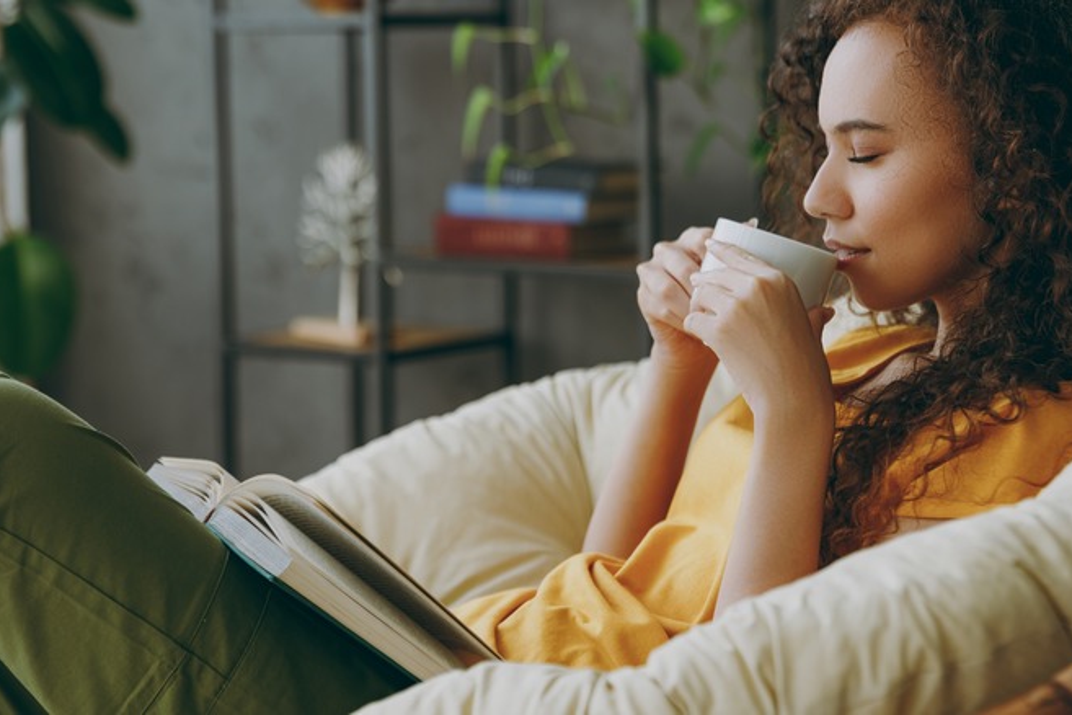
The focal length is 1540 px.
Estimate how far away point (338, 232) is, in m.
2.832
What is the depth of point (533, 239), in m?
2.564
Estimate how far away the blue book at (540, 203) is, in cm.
255.3
